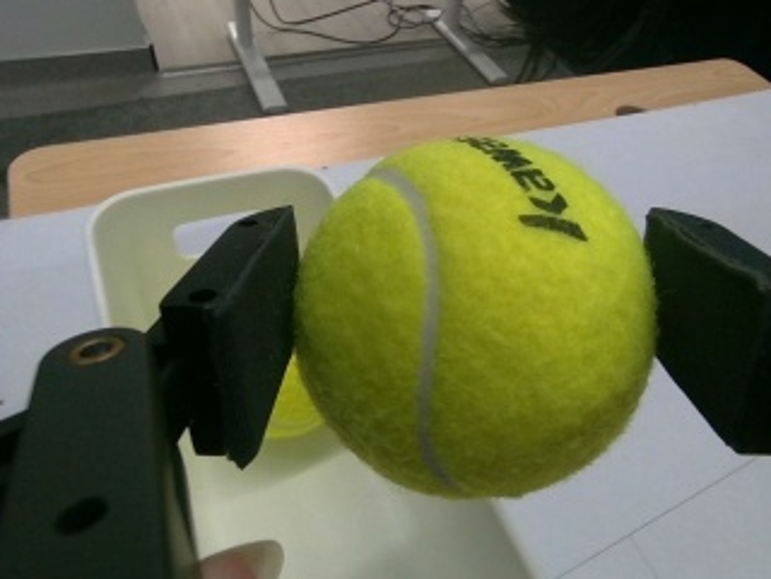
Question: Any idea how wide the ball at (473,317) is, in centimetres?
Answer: 5.5 centimetres, roughly.

